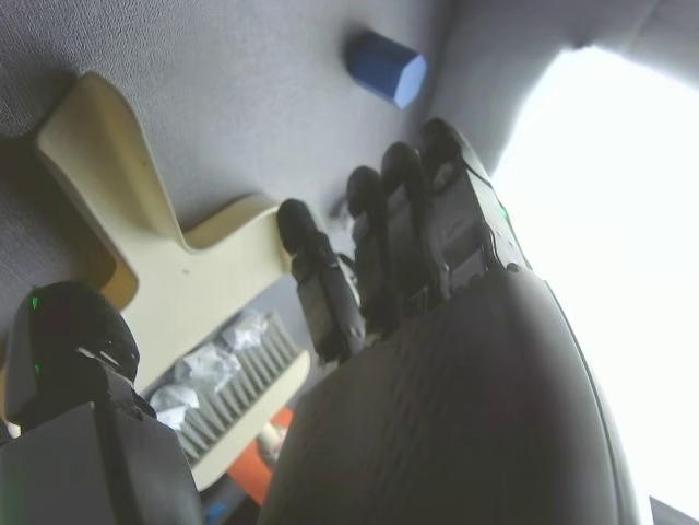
- depth diff the spot at column 648, row 72 - the spot at column 216, row 174: 45 mm
- estimated depth of the spot at column 166, row 115: 148 mm
- the spot at column 628, row 261 depth value: 376 mm
- the spot at column 263, row 316 distance from lens: 320 mm
- the spot at column 618, row 231 range from camera: 357 mm
- the spot at column 446, row 94 camera depth: 343 mm
- dist the spot at column 166, row 115 to the spot at column 618, row 231: 391 mm
